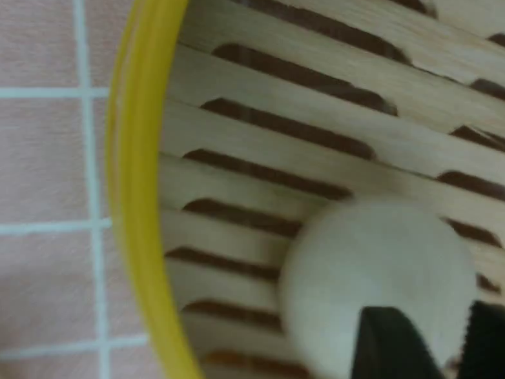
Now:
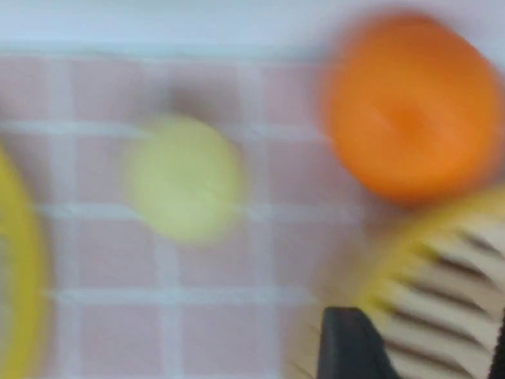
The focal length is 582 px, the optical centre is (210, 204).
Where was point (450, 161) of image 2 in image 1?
out of view
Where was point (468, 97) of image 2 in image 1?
out of view
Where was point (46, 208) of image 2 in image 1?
out of view
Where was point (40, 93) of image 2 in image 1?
out of view
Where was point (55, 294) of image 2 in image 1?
out of view
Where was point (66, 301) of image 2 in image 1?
out of view
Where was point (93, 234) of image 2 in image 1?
out of view
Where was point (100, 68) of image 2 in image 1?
out of view
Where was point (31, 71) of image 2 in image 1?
out of view
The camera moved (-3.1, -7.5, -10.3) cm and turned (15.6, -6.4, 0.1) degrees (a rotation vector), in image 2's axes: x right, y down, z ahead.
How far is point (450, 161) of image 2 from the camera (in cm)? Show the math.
Match in image 1: out of view, so can't triangulate
Depth by eye: about 23.6 cm
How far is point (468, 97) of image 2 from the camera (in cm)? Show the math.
Match in image 1: out of view, so can't triangulate
Depth by eye: about 22.9 cm
